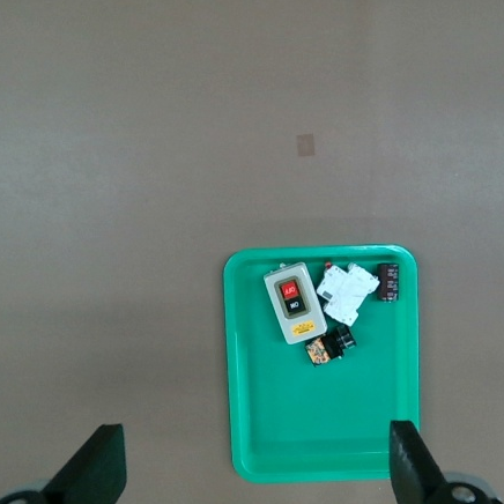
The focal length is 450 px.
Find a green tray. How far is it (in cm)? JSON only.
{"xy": [251, 441], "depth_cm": 64.8}
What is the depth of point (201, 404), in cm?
65.0
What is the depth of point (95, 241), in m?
0.631
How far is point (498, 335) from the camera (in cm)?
64.1
